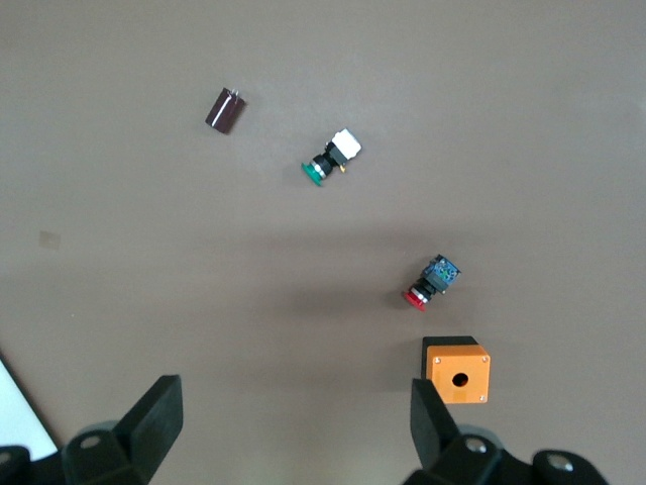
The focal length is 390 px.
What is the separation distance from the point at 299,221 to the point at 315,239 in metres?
0.034

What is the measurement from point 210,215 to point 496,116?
0.412 meters

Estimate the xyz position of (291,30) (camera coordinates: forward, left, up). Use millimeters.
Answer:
(500, 44, 275)

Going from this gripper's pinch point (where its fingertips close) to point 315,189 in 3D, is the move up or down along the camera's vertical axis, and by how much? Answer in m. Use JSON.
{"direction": "up", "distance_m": 0.135}

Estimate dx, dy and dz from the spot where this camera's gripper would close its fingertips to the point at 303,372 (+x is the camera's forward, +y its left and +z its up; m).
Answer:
(0.433, 0.023, -0.136)

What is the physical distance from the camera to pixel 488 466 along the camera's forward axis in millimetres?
97

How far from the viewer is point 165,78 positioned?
1.686 feet

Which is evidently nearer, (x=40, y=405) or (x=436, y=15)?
(x=436, y=15)

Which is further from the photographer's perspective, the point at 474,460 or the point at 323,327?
the point at 323,327

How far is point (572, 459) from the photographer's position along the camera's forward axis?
9.5 cm

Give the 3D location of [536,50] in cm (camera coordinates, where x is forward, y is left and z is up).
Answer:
(50.1, -27.3, 25.1)

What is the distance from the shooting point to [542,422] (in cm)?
60.7

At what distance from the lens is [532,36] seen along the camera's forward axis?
1.635 feet

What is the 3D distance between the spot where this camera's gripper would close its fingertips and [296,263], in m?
0.401

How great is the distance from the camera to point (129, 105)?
522 millimetres

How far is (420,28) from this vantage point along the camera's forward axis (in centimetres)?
49.8

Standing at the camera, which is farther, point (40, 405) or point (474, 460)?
point (40, 405)

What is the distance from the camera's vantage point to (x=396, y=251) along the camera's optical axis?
1.826ft

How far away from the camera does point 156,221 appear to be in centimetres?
55.3

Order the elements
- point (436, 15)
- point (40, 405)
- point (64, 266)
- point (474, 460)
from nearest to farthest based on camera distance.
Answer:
point (474, 460)
point (436, 15)
point (64, 266)
point (40, 405)

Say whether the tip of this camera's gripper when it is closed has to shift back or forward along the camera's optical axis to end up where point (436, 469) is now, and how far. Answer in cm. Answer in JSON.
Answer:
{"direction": "back", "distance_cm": 6.7}

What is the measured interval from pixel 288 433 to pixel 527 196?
507mm

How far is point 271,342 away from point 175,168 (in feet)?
0.938

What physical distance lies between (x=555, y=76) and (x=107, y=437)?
605mm

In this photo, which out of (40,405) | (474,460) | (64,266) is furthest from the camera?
(40,405)

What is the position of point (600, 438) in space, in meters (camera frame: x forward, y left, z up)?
(0.610, -0.433, -0.306)

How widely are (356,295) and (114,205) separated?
1.208 feet
